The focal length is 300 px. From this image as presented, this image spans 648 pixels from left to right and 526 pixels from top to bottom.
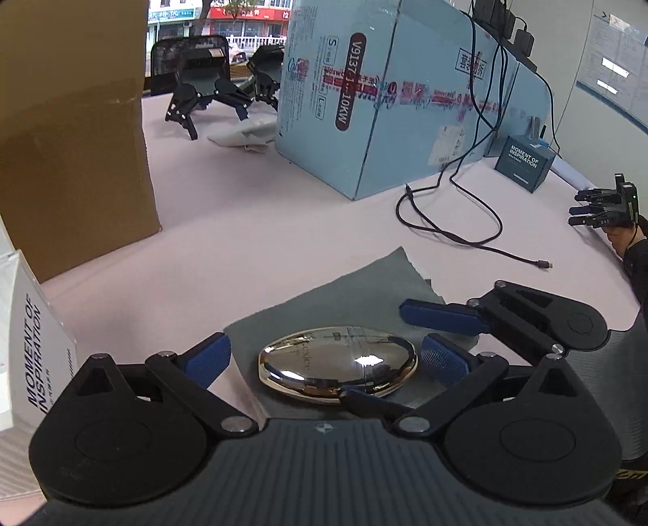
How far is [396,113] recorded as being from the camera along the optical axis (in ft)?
1.027

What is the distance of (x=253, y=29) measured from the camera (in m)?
2.925

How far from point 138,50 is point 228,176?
0.227m

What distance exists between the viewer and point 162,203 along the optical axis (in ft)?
1.009

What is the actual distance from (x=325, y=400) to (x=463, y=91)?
0.475 meters

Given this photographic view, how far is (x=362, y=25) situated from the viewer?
23.9 centimetres

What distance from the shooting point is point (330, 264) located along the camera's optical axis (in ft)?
0.917

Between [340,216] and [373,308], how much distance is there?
149 mm

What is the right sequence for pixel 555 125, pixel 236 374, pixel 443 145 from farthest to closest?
1. pixel 555 125
2. pixel 443 145
3. pixel 236 374

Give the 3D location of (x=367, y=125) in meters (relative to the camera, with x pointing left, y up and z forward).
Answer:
(-0.046, 0.151, 0.304)

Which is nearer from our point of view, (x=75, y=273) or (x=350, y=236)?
(x=75, y=273)

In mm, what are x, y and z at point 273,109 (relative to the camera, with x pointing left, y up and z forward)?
(113, 343, 605)

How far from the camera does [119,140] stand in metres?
0.181

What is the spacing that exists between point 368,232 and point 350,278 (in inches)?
4.12

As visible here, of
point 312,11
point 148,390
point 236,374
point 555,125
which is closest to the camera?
point 148,390

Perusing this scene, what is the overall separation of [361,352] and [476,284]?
0.192 m

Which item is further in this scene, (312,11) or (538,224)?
(538,224)

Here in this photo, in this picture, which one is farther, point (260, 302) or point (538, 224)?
point (538, 224)

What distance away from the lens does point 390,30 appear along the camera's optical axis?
22.9cm

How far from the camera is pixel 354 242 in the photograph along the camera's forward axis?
30.9 centimetres

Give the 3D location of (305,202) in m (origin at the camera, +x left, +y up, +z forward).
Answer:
(0.022, 0.072, 0.349)

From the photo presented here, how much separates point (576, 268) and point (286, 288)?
455 mm

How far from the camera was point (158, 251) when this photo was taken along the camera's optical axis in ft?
0.831
